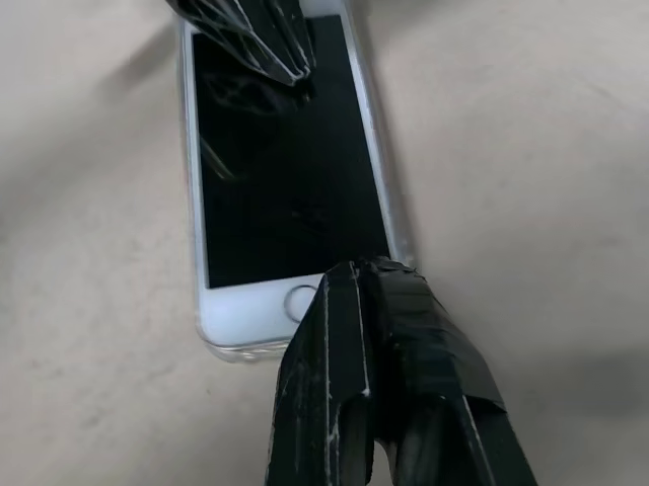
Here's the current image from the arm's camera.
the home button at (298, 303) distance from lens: 4 inches
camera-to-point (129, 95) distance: 5 inches
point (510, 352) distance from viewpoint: 4 inches
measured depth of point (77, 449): 4 inches
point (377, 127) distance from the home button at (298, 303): 2 inches
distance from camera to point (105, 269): 5 inches
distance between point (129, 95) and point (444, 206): 4 inches
